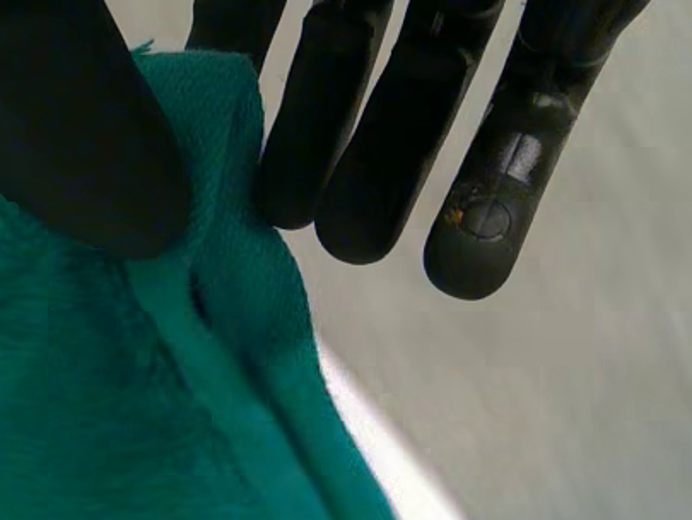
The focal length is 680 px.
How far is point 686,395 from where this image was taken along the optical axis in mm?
576

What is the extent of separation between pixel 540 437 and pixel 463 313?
0.418ft

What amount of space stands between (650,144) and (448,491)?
33.6cm

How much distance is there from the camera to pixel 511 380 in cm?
59.8

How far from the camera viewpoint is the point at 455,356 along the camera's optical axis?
602mm

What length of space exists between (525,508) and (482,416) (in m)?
0.09

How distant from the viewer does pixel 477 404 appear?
0.61 metres

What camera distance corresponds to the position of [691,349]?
568 millimetres

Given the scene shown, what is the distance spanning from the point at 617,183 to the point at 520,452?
0.24 meters

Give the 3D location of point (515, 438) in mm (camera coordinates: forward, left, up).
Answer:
(608, -147, -157)

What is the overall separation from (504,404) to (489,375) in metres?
0.03

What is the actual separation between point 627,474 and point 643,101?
0.31m

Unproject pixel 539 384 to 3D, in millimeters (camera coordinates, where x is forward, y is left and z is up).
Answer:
(594, -163, -106)

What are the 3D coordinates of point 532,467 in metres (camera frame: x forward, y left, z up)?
(0.611, -0.162, -0.183)

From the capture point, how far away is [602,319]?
1.883ft

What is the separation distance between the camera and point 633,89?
0.54m

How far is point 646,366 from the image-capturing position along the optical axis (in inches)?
22.68

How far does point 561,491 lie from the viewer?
0.61 m
